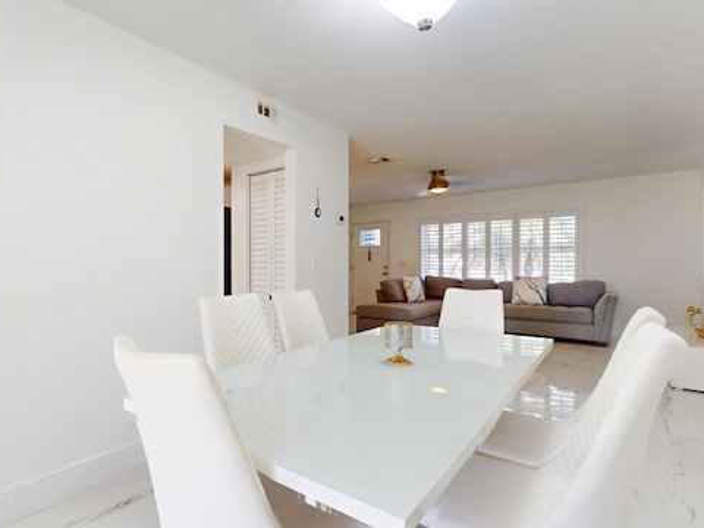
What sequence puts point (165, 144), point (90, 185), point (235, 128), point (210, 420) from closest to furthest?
point (210, 420), point (90, 185), point (165, 144), point (235, 128)

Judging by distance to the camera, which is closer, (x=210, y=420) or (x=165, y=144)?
(x=210, y=420)

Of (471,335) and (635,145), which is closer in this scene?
(471,335)

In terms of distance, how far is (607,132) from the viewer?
3.94m

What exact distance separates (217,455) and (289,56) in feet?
7.35

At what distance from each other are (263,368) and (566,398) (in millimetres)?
2880

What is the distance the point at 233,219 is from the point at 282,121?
1099mm

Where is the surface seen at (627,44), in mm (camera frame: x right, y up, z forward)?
(1451, 1172, 2361)

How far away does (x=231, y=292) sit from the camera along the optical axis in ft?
12.9

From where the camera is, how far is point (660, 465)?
235 cm

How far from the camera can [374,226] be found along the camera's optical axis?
27.7 feet

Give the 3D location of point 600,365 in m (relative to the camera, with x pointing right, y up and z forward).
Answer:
(2.55, -1.06, 4.56)

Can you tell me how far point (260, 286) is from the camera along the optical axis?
11.5ft

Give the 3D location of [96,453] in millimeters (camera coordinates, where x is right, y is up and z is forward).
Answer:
(-1269, -940, 1904)

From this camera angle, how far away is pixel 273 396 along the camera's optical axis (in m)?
1.22

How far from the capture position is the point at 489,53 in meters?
2.39

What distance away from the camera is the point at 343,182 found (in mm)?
3711

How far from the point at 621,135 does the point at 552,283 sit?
2792 millimetres

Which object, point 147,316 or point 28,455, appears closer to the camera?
point 28,455

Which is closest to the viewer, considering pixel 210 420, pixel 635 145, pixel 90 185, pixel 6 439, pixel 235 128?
pixel 210 420

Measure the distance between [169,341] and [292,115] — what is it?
190cm

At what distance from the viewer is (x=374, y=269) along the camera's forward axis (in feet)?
27.7

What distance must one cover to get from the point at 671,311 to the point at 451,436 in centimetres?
640
